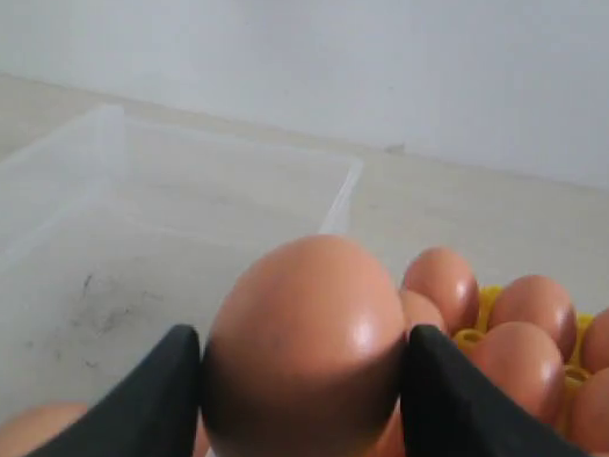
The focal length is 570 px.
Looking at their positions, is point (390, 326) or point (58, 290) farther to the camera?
point (58, 290)

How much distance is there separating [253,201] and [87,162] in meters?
0.142

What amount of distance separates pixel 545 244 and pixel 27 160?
411 millimetres

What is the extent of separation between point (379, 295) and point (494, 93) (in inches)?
18.80

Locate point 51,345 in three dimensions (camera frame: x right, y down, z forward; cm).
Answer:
(-15.3, 7.1, 35.3)

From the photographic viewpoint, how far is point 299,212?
48.7 cm

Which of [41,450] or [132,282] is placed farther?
[132,282]

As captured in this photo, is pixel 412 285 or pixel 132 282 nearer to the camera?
pixel 412 285

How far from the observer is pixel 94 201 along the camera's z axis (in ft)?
1.649

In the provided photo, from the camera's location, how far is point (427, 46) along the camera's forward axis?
53.9 centimetres

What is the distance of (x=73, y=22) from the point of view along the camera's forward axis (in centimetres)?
69.2

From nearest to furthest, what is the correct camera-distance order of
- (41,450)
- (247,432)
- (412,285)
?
(41,450) → (247,432) → (412,285)

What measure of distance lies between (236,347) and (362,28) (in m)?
0.504

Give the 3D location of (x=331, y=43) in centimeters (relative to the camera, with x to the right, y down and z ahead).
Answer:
(2.7, -18.7, 57.4)

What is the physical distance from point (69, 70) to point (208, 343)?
2.353ft

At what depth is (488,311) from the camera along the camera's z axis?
1.058 ft

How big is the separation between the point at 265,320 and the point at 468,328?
0.767ft

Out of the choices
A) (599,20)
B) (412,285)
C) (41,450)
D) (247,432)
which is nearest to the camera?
(41,450)

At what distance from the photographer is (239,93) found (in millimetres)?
647

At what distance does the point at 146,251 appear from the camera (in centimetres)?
44.3

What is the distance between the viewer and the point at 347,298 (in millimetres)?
105

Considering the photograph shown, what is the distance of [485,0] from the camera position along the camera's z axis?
0.499m

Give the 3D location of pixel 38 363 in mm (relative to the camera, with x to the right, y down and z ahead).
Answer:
(-155, 79, 339)
